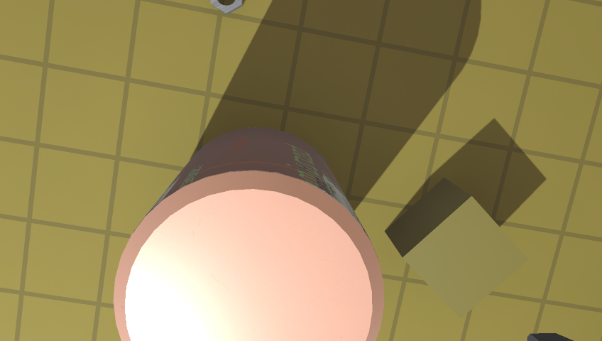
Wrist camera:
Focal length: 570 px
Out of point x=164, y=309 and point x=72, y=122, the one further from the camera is point x=72, y=122.
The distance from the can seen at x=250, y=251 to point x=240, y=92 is 0.116 m.
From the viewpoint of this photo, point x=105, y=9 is 0.242 m away.
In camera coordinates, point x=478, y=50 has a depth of 0.254 m.
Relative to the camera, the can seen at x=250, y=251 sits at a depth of 0.151 m.
